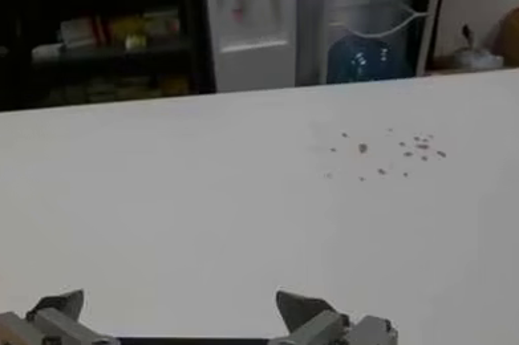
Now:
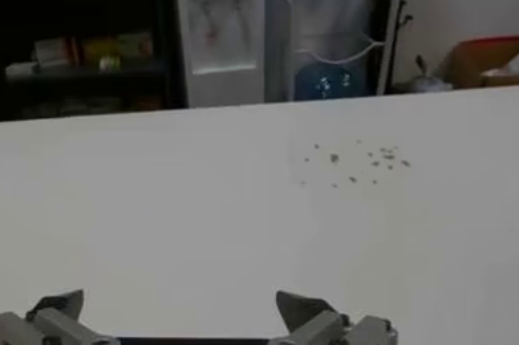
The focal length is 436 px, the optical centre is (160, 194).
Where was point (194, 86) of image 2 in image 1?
[222, 66]
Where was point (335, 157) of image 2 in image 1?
[363, 147]
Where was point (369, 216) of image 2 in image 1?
[398, 213]
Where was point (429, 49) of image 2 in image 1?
[477, 18]
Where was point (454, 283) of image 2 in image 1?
[490, 290]
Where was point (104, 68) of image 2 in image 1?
[130, 47]
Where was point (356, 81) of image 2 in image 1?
[394, 56]
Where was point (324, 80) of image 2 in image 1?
[360, 55]
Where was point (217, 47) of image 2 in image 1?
[245, 23]
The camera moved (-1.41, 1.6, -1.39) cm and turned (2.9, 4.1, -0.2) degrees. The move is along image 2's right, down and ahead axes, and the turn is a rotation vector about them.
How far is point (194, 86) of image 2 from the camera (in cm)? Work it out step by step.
In image 1: (222, 66)
Lens distortion: small
Corrected for the turn = (222, 66) rotated by (-2.9, -4.1, 0.2) degrees = (190, 91)
Parallax in y = 91 - 86 = 5 px, too small to triangulate
Depth ≈ 167.3 cm
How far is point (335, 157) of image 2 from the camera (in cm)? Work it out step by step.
In image 1: (363, 147)
Lens distortion: small
Corrected for the turn = (363, 147) rotated by (-2.9, -4.1, 0.2) degrees = (326, 171)
Parallax in y = 171 - 157 = 14 px
Pixels from centre = 171 - 194 = -23 px
Depth = (focal length * move down - pixels from centre * move ahead) / parallax = (436 * 1.6 - (-23) * (-1.39)) / 14 = (697.6 - 31.97) / 14 = 665.63 / 14 = 47.5 cm
